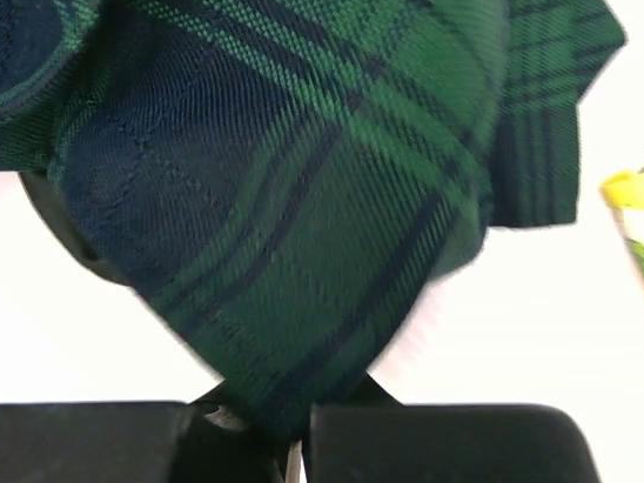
Query: From this vantage point, how far off is the spot at column 220, row 46? Report lengths in centimeters.
Result: Roughly 7.3 cm
Query: Which is closer to where the photo was taken from, the spot at column 85, row 369 or the spot at column 225, row 390?
Result: The spot at column 225, row 390
Query: The spot at column 233, row 42 — depth? Report lengths in centimeters.
Result: Roughly 7.2 cm
